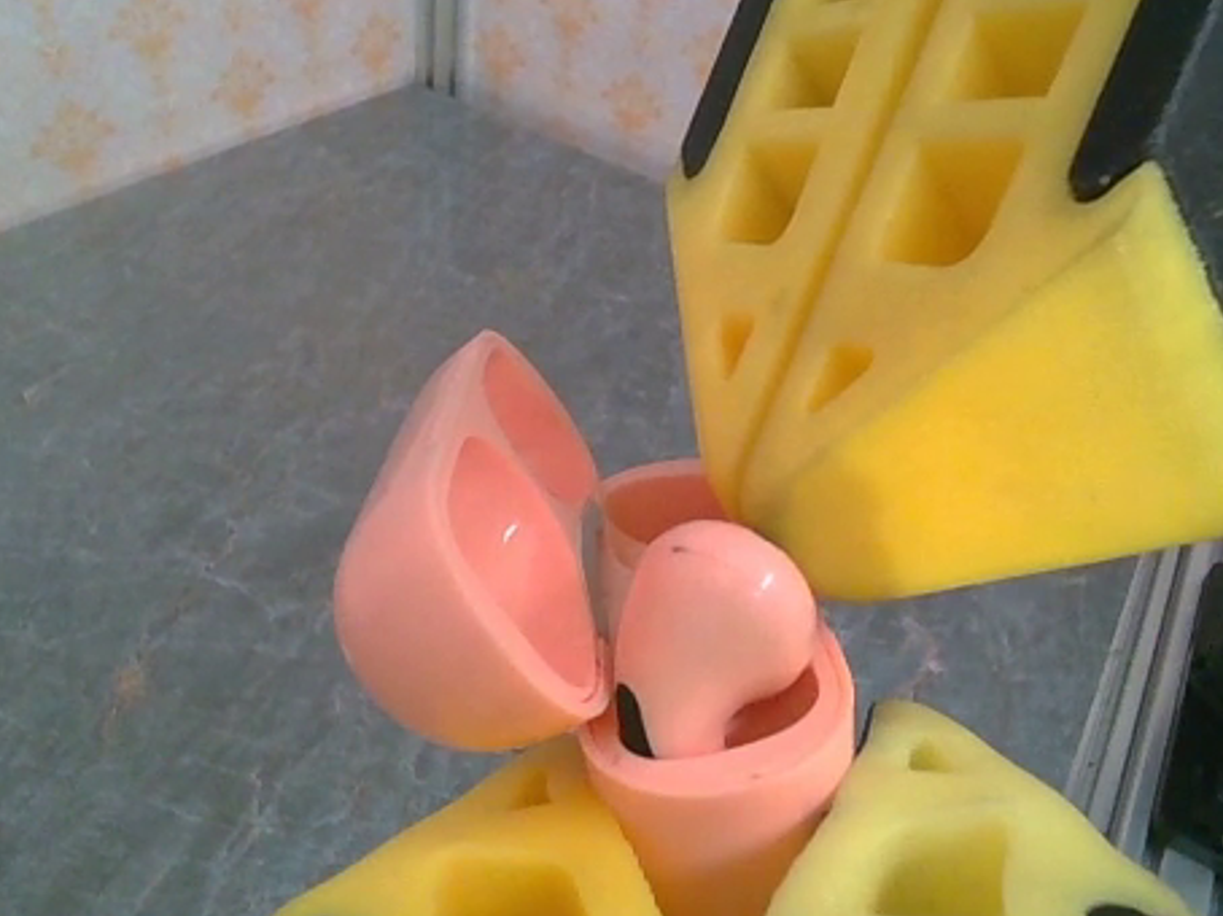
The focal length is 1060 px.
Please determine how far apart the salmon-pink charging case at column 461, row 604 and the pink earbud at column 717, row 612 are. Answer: 2 cm
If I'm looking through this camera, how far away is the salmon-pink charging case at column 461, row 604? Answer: 7 cm
